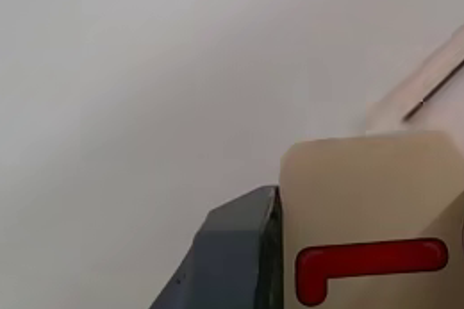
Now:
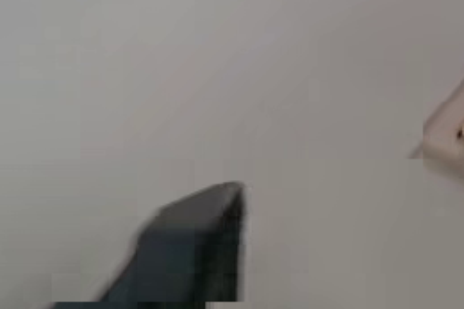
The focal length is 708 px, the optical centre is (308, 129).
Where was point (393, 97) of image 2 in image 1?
[355, 70]
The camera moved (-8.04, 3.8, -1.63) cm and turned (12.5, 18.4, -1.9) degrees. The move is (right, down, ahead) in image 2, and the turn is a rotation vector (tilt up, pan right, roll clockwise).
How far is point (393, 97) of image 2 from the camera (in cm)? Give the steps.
Match in image 1: (355, 70)
Lens distortion: small
Corrected for the turn = (355, 70) rotated by (-12.5, -18.4, 1.9) degrees = (122, 225)
Disparity in x = 122 - 393 = -271 px
Pixels from centre = 122 - 308 = -186 px
Depth = (focal length × move right - pixels from centre × move ahead) / disparity = (708 × (-8.04) - (-186) × (-1.63)) / (-271) = (-5692.32 - 303.18) / (-271) = -5995.5 / (-271) = 22.1 cm
